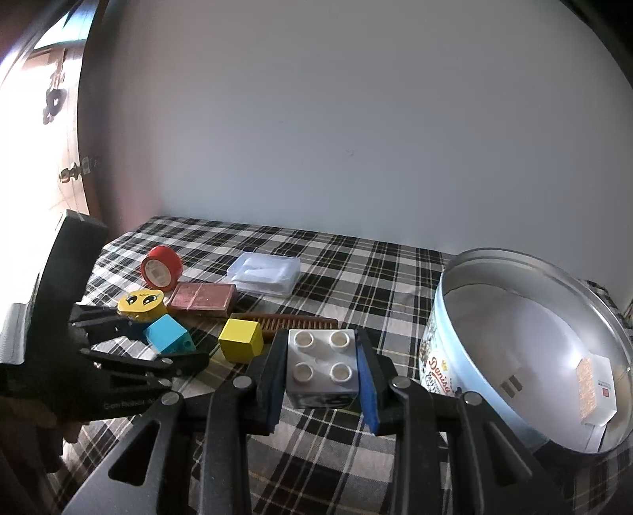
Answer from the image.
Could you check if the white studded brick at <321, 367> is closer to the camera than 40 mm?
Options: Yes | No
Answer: No
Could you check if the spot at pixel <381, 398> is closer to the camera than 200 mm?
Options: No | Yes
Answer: Yes
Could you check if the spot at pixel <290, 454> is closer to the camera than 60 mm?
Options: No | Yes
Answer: No
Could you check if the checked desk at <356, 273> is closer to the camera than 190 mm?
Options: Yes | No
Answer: No
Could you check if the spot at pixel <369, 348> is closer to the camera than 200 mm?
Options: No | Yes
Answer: Yes
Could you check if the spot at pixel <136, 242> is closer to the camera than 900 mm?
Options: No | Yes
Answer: Yes
